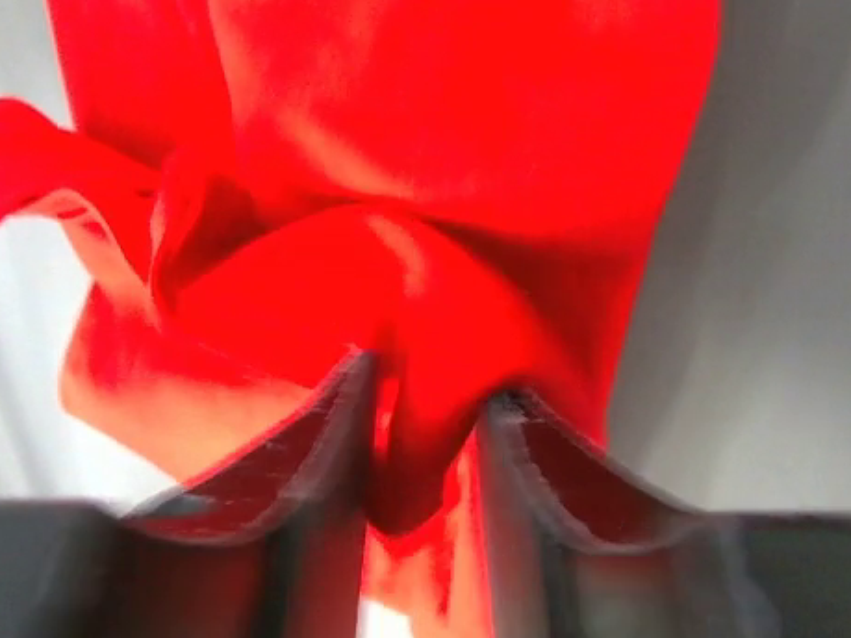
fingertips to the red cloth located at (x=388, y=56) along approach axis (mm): 47
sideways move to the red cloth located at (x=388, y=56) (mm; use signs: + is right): -7
